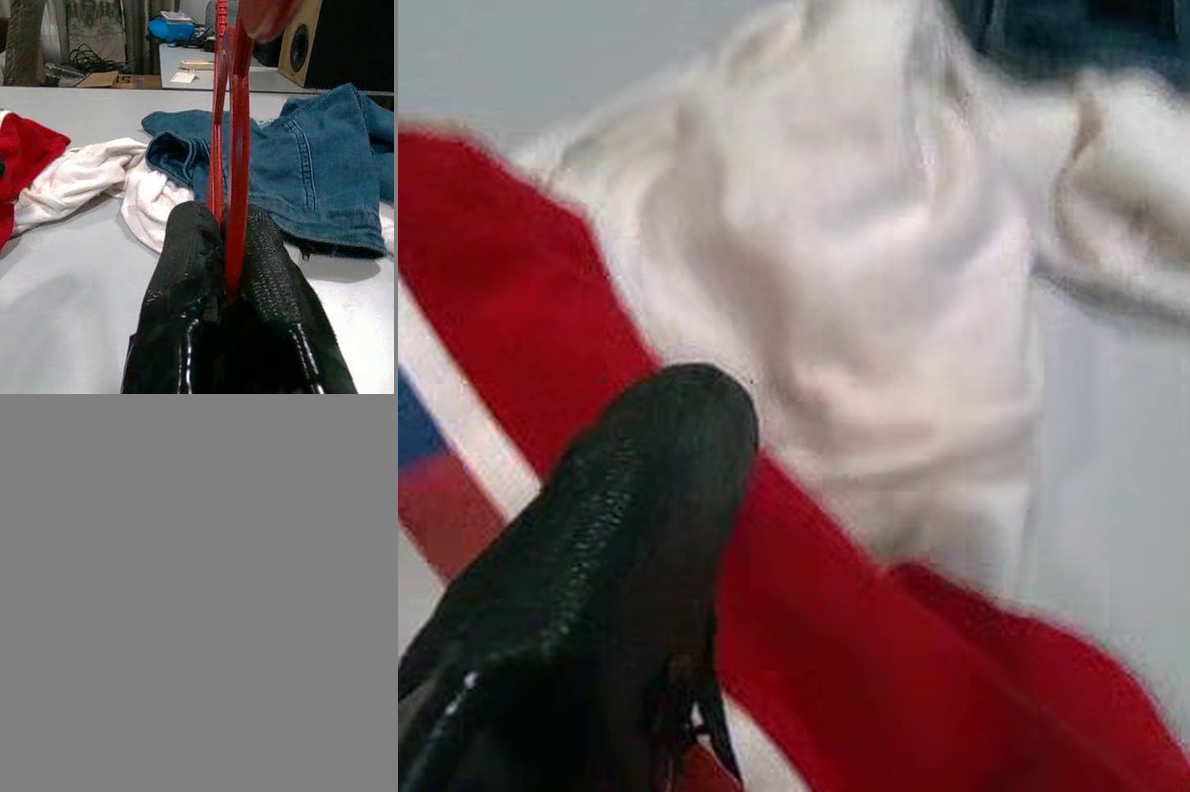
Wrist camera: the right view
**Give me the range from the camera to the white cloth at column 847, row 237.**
17.9 centimeters

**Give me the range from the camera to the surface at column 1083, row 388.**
19.1 centimeters

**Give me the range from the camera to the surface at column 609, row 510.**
7.2 centimeters

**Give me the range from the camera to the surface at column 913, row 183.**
18.3 centimeters

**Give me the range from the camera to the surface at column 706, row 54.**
26.8 centimeters

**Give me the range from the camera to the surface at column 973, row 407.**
16.8 centimeters

